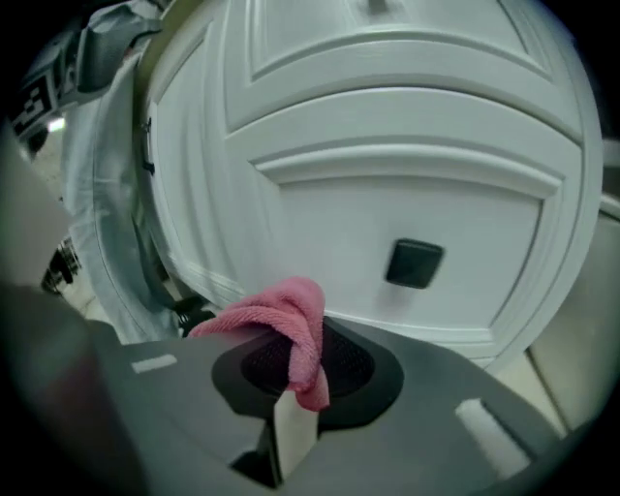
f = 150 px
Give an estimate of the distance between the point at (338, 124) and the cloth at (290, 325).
Somewhere around 126 millimeters.
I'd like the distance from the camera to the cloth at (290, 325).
86 millimeters or so.
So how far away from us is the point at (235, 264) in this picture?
178 millimeters from the camera.
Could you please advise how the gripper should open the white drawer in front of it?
Grip the knob on its front firmly and pull it straight out, away from the cabinet.
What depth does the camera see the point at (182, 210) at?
192 millimeters from the camera.
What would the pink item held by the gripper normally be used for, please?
Wiping or drying things
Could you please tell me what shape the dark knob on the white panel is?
It is roughly square with rounded corners.
